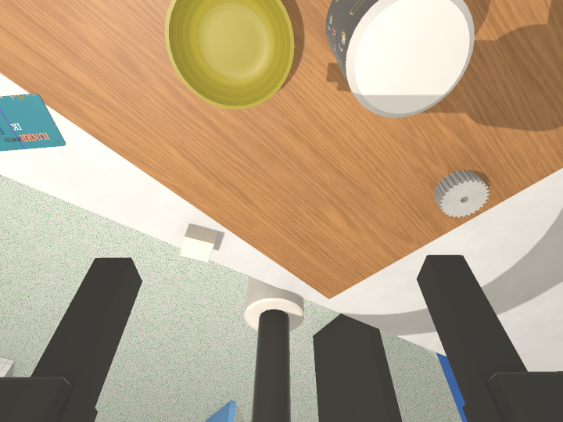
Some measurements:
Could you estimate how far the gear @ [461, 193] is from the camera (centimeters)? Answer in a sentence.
The estimated depth of the gear @ [461, 193] from the camera is 34.6 cm.
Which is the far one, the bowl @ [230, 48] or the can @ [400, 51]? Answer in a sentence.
Of the bowl @ [230, 48] and the can @ [400, 51], the one farther from the camera is the bowl.
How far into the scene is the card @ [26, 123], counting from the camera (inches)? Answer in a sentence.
The camera is separated from the card @ [26, 123] by 12.8 in.
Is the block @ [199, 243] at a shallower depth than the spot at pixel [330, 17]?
no
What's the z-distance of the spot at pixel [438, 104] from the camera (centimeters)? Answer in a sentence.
From the viewpoint of this photo, the spot at pixel [438, 104] is 30.9 cm away.
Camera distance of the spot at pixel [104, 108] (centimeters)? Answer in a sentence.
The spot at pixel [104, 108] has a depth from the camera of 31.4 cm.
